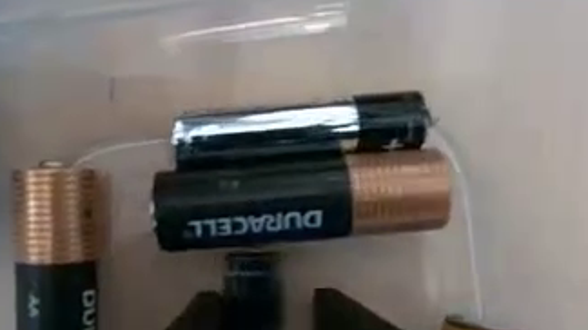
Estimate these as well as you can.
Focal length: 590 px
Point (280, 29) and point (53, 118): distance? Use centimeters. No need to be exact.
Estimated: 4 cm.
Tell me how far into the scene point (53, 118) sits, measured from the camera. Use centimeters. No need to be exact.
It's 10 cm away.
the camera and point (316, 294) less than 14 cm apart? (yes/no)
Yes
